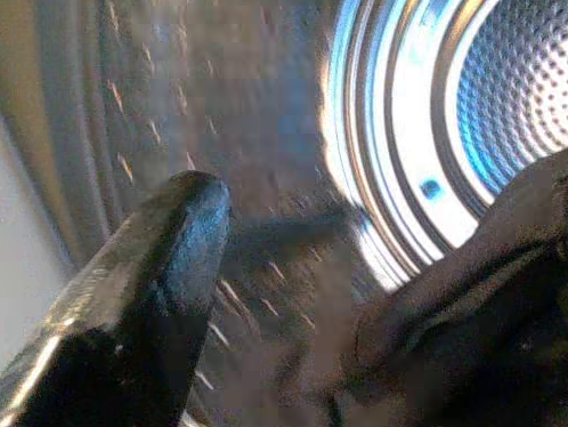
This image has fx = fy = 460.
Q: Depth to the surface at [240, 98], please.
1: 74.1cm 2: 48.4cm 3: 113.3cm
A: 2
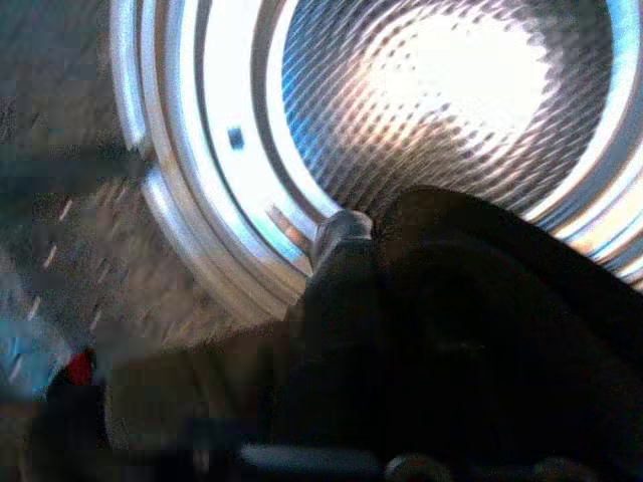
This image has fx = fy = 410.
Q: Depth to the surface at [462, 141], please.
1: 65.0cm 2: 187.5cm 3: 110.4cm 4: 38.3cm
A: 4
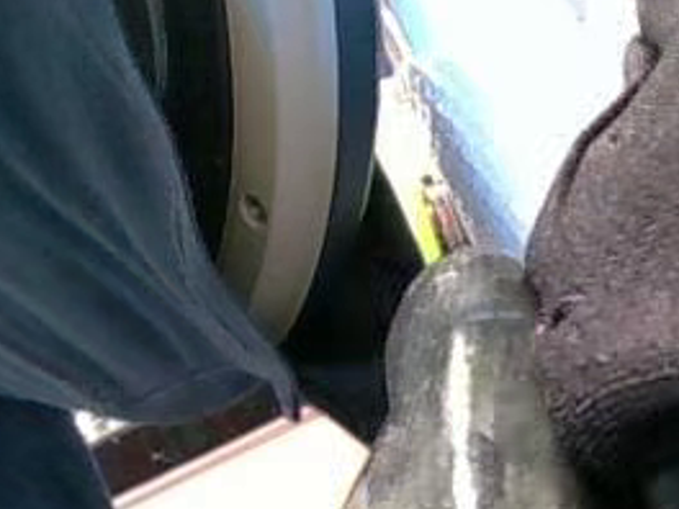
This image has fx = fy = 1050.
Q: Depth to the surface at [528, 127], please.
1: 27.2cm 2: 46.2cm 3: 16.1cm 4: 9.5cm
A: 1
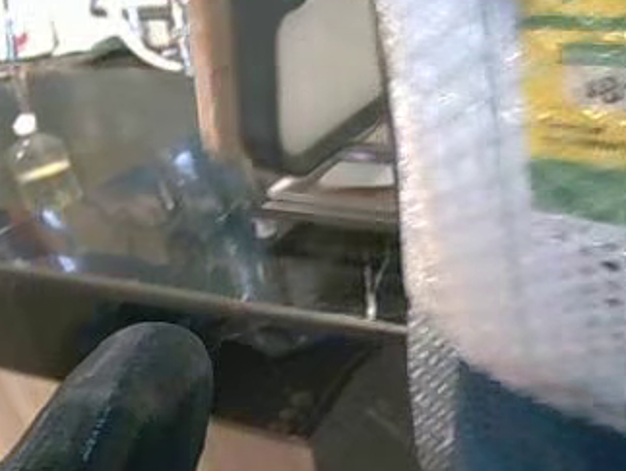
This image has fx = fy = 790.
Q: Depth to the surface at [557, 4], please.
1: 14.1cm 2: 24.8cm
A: 1
